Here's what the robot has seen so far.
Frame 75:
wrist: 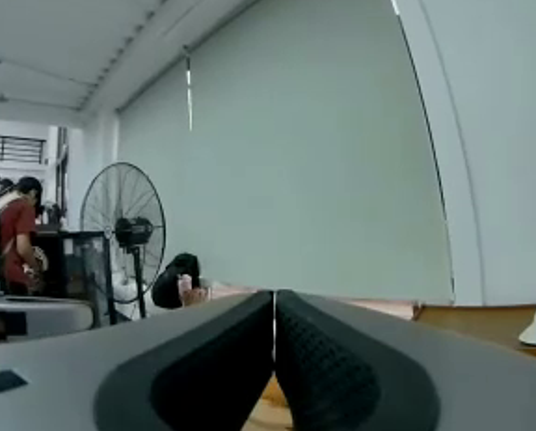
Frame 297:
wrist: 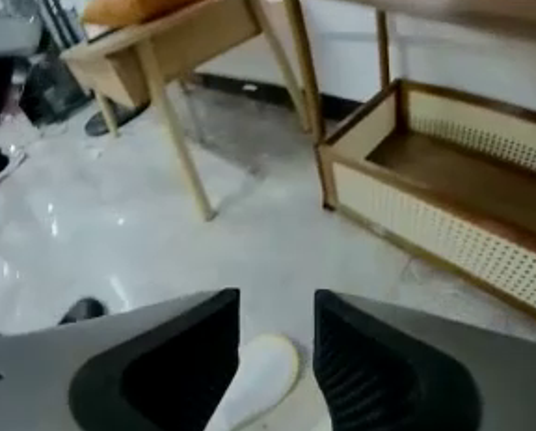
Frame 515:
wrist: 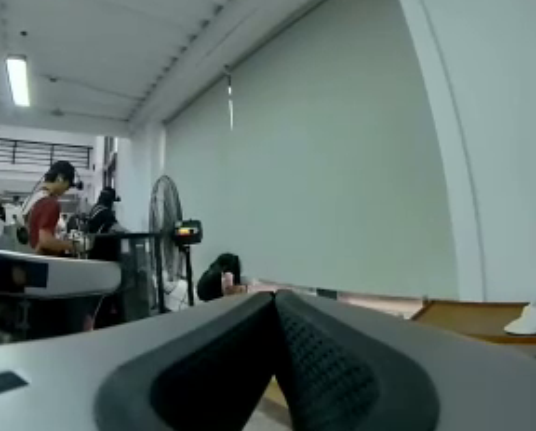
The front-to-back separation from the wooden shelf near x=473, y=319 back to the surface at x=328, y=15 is 0.73 m.
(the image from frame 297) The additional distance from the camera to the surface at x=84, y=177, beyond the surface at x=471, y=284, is 0.59 m.
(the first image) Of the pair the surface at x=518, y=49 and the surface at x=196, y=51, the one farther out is the surface at x=196, y=51.
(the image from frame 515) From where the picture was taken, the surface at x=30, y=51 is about 2.10 m away.
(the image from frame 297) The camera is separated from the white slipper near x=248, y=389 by 0.41 m.
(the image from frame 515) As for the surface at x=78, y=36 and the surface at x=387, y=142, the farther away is the surface at x=78, y=36.
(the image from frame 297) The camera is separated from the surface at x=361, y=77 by 0.61 m.
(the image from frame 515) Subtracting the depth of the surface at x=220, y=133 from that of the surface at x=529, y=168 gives -1.63 m.
